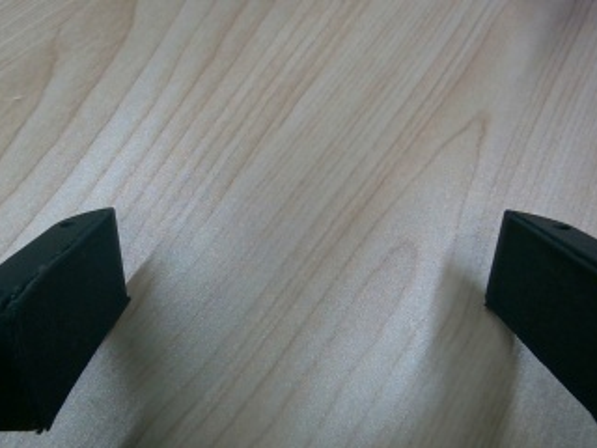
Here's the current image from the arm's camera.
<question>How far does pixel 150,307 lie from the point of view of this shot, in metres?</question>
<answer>From the lens, pixel 150,307 is about 0.095 m away.</answer>
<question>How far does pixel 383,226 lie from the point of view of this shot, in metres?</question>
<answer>From the lens, pixel 383,226 is about 0.108 m away.</answer>
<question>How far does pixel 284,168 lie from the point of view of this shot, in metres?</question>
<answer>From the lens, pixel 284,168 is about 0.113 m away.</answer>
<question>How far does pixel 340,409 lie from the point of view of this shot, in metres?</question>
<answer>From the lens, pixel 340,409 is about 0.088 m away.</answer>
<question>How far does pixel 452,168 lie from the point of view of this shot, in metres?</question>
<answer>From the lens, pixel 452,168 is about 0.117 m away.</answer>
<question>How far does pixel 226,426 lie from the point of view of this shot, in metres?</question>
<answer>From the lens, pixel 226,426 is about 0.086 m away.</answer>
